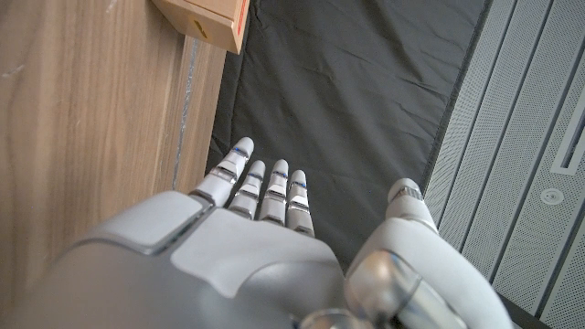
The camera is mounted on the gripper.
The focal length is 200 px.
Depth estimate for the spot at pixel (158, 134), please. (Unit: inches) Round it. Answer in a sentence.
From the lens, the spot at pixel (158, 134) is about 12 in away.

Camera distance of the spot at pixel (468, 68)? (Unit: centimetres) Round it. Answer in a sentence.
From where the picture was taken, the spot at pixel (468, 68) is about 75 cm away.

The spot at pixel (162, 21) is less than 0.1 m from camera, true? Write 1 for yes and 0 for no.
0

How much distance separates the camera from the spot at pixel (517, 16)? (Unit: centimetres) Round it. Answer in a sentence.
The distance from the camera to the spot at pixel (517, 16) is 128 cm.

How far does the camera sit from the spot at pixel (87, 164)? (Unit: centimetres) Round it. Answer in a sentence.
Measured from the camera, the spot at pixel (87, 164) is 18 cm away.

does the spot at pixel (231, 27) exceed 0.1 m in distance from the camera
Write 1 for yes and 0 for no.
1

